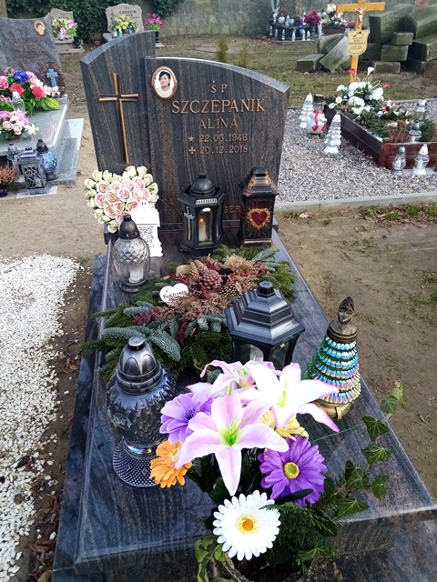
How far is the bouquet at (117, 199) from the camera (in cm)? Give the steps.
Edges: (93, 214), (151, 173)
Real size: about 31.9 cm
Size in pixels = sqrt((151 - 93)^2 + (214 - 173)^2) = 71 px
Focal length: about 440 px
Depth = focal length * real size / size in pixels = 440 * 31.9 / 71 = 197.7 cm
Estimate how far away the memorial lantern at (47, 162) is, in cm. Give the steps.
Edges: (39, 139), (55, 177)
Real size: about 29.0 cm
Size in pixels = sqrt((55 - 39)^2 + (177 - 139)^2) = 41 px
Depth = focal length * real size / size in pixels = 440 * 29.0 / 41 = 311.2 cm
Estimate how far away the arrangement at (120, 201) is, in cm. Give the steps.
Edges: (93, 215), (152, 175)
Real size: about 32.1 cm
Size in pixels = sqrt((152 - 93)^2 + (215 - 175)^2) = 71 px
Depth = focal length * real size / size in pixels = 440 * 32.1 / 71 = 198.9 cm
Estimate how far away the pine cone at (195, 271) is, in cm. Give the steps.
Edges: (195, 260), (195, 282)
Real size: about 8.9 cm
Size in pixels = 282 - 260 = 22 px
Depth = focal length * real size / size in pixels = 440 * 8.9 / 22 = 178.0 cm
